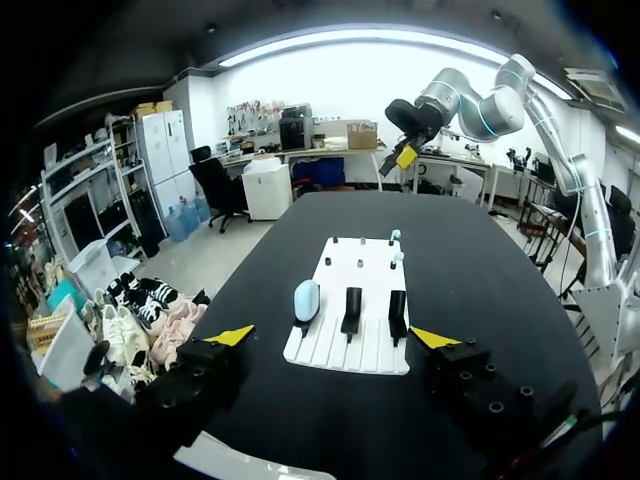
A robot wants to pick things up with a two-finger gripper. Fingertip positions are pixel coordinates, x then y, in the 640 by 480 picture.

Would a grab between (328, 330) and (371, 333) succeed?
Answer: Yes

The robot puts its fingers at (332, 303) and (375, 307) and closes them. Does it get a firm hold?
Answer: Yes

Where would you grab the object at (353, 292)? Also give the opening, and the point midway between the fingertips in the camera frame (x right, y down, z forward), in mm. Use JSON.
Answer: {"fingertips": [[336, 318], [367, 321]], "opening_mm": 42, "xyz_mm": [23, 92, 274]}

